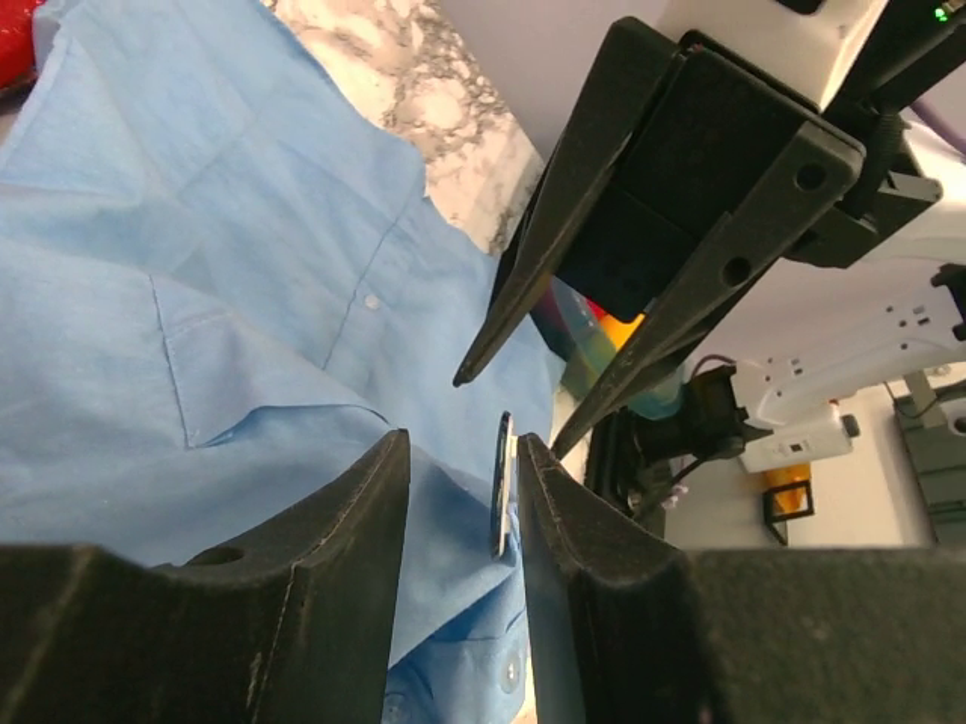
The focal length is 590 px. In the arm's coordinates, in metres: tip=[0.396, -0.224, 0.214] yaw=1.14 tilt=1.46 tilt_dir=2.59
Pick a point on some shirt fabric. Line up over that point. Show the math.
Shirt fabric: pixel (239, 293)
Spot straight below the gripper: (166, 554)
Offset right in the image ≈ 0.002 m
Offset up in the image ≈ 0.143 m
Image right, in the arm's axes = (cos(yaw), sin(yaw)) = (cos(1.14), sin(1.14)) = (0.418, 0.909)
Image up, in the arm's axes = (-sin(yaw), cos(yaw)) = (-0.909, 0.418)
Move = offset right × image right + offset up × image up = 0.002 × (0.418, 0.909) + 0.143 × (-0.909, 0.418) = (-0.129, 0.062) m
New position = tip + move = (0.396, -0.224) + (-0.129, 0.062) = (0.267, -0.162) m
Distance to move = √((-0.129)² + 0.062²) = 0.143 m
Already lined up (within 0.02 m)? 0.143 ≥ 0.02, so no
